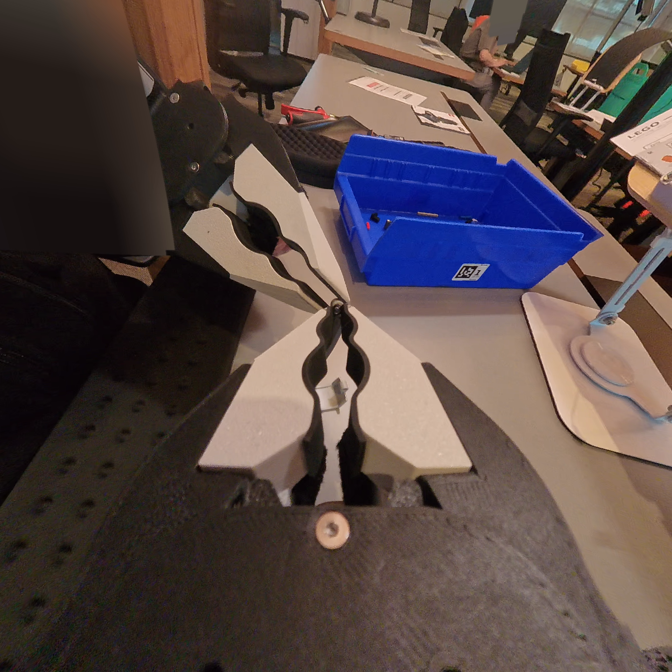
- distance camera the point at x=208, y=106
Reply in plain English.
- Looks like 0.158 meters.
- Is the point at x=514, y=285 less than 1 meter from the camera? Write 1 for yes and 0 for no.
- 1
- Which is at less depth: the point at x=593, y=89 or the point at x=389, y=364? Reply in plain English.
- Pretty sure it's the point at x=389, y=364.
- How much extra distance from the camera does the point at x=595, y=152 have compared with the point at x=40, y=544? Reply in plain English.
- Close to 0.636 meters.
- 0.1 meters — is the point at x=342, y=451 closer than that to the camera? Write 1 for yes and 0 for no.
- 0
